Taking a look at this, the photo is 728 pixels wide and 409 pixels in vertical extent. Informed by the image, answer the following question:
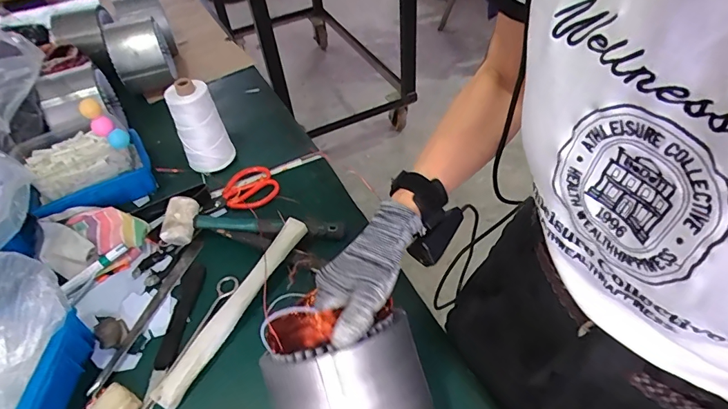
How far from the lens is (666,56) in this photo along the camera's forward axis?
191mm

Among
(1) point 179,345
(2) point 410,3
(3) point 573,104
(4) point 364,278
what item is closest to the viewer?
(3) point 573,104

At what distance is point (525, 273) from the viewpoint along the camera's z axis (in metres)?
0.429

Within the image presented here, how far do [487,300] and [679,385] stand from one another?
199 mm

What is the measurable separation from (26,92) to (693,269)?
2.795 feet

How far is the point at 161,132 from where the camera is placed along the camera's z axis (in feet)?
2.869

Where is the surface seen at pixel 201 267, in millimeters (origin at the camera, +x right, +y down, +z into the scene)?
(-249, 96, 672)

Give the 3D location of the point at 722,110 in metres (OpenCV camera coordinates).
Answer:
(0.147, -0.039, 0.179)

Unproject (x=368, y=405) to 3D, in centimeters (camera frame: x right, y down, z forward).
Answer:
(0.4, 17.8, 38.7)

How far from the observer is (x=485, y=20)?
2.495 m

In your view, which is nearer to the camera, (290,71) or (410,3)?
(410,3)

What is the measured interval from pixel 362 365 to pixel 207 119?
0.544 metres

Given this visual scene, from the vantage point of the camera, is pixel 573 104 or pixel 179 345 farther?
pixel 179 345

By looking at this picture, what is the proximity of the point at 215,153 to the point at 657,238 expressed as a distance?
72.9cm

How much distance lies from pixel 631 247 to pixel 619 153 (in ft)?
0.167

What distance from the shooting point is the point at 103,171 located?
28.71 inches

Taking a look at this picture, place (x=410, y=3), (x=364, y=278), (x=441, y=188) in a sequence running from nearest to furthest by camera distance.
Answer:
1. (x=364, y=278)
2. (x=441, y=188)
3. (x=410, y=3)

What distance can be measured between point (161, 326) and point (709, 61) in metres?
0.648

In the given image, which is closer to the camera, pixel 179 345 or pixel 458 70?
pixel 179 345

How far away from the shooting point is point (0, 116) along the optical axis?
660 mm

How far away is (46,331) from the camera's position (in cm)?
51.0

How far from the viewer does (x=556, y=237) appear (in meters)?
0.294

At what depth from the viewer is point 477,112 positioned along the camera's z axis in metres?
0.440
